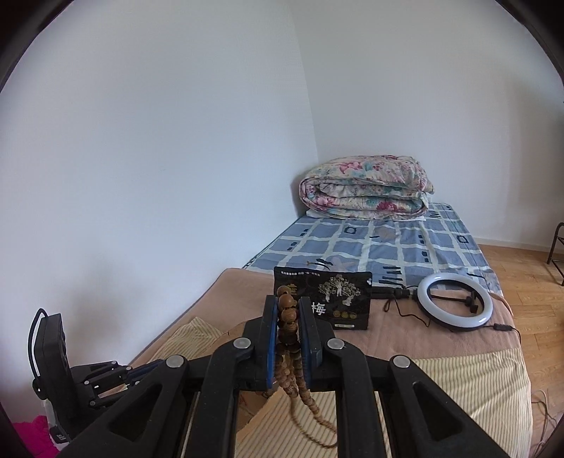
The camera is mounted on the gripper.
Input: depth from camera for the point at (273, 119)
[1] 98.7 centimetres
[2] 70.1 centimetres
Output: 1
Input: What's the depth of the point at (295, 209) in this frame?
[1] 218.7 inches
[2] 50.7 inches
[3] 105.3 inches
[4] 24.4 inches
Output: 2
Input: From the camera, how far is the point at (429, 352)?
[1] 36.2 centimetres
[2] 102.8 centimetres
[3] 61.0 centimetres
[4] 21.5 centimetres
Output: 1
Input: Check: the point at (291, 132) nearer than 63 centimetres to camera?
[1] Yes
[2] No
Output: 2
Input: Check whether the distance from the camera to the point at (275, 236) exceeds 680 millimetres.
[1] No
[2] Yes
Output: 2
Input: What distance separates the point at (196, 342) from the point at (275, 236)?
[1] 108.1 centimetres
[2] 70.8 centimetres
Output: 2
